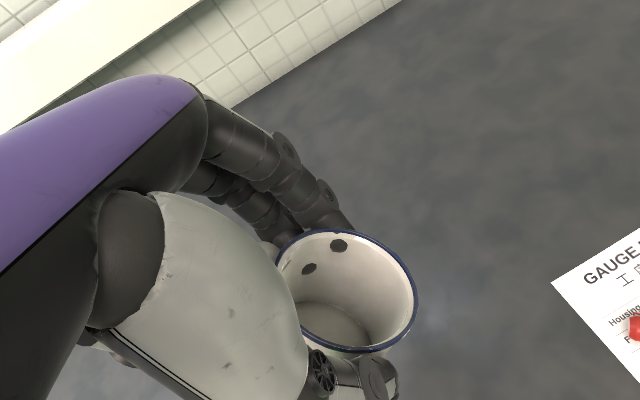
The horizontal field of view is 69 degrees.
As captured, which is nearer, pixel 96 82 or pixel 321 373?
pixel 321 373

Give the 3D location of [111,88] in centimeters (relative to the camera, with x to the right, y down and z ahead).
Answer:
(-7.3, -3.9, 16.2)

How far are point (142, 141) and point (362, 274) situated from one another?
0.679ft

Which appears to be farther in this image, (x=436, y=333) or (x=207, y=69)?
(x=207, y=69)

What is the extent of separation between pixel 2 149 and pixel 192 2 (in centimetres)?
46.1

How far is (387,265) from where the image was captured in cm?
30.1

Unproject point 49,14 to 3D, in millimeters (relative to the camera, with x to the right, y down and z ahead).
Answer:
(-295, -202, 503)

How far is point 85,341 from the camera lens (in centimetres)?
20.1

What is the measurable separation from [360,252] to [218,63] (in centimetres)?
42.1

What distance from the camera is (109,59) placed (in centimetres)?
53.3

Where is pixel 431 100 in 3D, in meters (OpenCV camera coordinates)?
(0.128, -0.114, 0.531)

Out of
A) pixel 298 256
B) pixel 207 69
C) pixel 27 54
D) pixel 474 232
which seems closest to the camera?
pixel 298 256

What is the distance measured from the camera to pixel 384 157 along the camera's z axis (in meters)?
0.52

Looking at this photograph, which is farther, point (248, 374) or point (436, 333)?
point (436, 333)

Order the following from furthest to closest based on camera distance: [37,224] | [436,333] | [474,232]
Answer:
[474,232] → [436,333] → [37,224]

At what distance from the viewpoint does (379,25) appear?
2.095ft

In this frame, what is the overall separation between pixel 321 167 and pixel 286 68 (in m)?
0.20

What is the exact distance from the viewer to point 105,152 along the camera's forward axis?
0.13 metres

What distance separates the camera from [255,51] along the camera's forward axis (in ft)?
2.08

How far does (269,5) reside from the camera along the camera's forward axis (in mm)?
592

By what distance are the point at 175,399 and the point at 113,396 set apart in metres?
0.09

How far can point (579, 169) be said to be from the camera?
0.42 meters

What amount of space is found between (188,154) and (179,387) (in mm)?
83
